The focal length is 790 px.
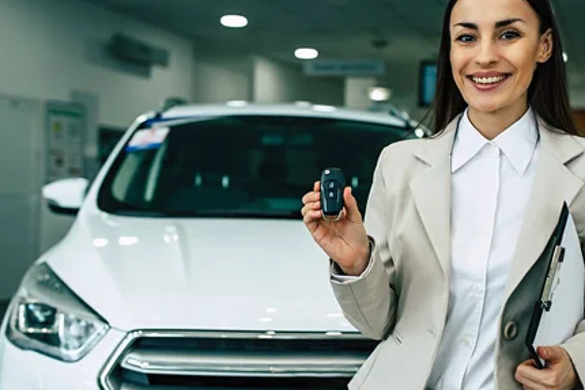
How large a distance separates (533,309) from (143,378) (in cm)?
113

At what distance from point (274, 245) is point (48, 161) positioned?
754 centimetres

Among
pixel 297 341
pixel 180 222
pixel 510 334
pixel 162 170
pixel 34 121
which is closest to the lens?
pixel 510 334

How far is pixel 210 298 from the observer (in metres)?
1.98

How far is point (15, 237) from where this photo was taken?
889 cm

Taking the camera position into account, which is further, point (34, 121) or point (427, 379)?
point (34, 121)

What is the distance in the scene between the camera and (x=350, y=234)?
117 cm

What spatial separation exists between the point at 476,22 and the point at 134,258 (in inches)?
52.8

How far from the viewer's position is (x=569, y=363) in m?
1.11

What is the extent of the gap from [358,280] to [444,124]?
38 centimetres

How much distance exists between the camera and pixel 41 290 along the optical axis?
2.19 m

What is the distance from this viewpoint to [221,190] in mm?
3003

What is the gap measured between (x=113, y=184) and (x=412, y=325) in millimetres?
1999

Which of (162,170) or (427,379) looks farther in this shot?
(162,170)

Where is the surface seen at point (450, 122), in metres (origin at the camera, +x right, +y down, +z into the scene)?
(0.28, -0.13, 1.36)

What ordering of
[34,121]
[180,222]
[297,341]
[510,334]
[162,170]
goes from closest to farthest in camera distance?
[510,334]
[297,341]
[180,222]
[162,170]
[34,121]

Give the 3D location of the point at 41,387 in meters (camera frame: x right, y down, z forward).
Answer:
(-0.62, 0.48, 1.97)

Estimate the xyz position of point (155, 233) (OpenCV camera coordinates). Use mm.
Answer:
(-430, 120, 2497)

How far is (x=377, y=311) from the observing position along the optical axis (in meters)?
1.25

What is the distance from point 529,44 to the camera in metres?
1.22

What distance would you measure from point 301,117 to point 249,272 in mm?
1227

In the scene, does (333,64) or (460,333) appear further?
(333,64)

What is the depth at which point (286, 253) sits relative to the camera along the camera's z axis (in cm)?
227
